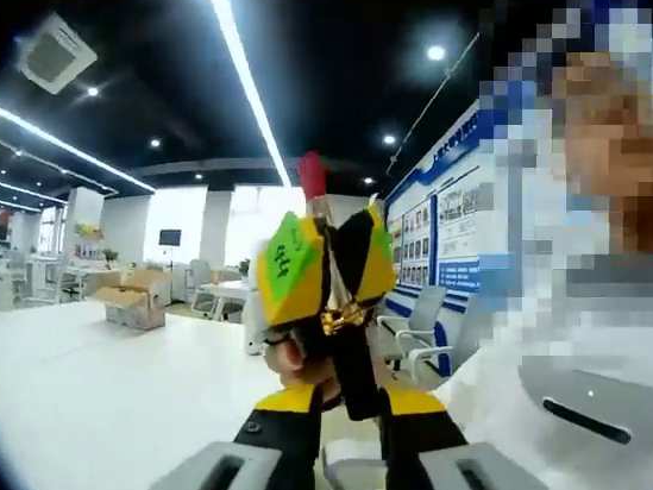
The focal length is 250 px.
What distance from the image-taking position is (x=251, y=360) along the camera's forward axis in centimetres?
56.4

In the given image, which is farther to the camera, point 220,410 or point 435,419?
point 220,410

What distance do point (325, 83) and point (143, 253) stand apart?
520.5cm

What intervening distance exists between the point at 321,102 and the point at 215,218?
3.448 meters

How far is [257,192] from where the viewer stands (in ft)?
17.335

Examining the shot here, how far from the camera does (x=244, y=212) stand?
16.904ft

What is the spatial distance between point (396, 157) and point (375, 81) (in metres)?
1.783

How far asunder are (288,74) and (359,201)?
342.2 centimetres

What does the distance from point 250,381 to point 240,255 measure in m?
4.744

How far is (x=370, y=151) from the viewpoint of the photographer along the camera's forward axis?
3.924m

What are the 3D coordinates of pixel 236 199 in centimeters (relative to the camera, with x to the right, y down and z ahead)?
(-198.5, -101.8, 520.7)

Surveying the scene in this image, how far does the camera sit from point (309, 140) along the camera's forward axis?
12.268 feet

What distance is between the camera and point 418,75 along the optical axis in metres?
2.133

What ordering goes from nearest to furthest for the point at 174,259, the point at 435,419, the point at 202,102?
the point at 435,419 → the point at 202,102 → the point at 174,259

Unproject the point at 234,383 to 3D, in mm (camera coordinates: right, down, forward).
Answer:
(-194, 275, 432)

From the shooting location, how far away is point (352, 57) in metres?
2.034

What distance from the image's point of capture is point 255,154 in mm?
4227

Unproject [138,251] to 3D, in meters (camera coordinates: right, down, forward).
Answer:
(-4.457, 0.042, 4.714)

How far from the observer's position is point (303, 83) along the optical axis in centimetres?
248.8

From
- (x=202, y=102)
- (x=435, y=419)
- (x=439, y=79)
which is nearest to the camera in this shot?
(x=435, y=419)

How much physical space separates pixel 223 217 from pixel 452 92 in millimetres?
4768

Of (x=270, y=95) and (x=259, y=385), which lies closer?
(x=259, y=385)
